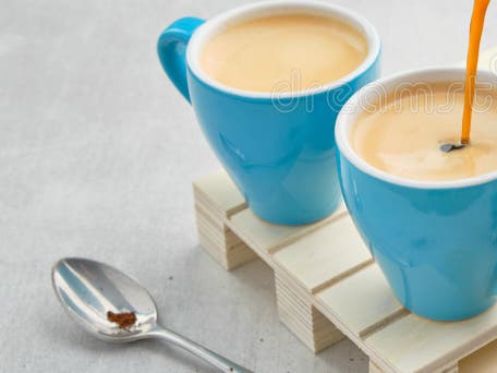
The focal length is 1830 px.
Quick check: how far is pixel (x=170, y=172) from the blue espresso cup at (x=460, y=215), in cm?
18.5 cm
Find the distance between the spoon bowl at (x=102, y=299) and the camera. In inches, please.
23.8 in
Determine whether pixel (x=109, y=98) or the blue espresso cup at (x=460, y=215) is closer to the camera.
the blue espresso cup at (x=460, y=215)
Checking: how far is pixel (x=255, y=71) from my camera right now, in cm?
58.7 cm
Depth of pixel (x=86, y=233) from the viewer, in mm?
651 mm
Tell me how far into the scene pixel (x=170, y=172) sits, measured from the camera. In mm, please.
684 mm
